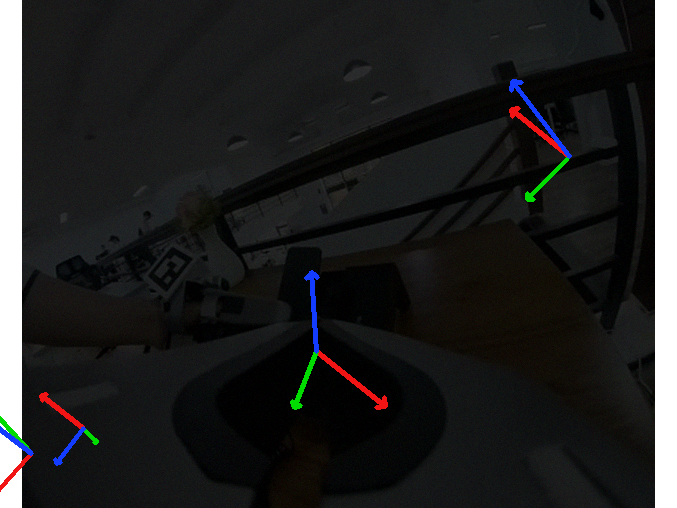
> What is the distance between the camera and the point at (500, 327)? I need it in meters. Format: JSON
{"result_m": 0.28}
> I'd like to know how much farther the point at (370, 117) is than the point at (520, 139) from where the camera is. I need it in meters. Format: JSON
{"result_m": 4.30}
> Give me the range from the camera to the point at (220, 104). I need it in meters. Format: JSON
{"result_m": 4.44}
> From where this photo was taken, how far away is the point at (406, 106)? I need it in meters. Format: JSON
{"result_m": 5.36}
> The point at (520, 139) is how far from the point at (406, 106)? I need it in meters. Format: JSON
{"result_m": 5.10}
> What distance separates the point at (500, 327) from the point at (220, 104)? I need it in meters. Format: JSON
{"result_m": 6.56}
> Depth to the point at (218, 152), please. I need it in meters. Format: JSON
{"result_m": 5.69}
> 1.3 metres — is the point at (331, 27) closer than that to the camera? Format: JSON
{"result": false}
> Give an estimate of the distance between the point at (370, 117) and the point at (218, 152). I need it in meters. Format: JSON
{"result_m": 4.72}
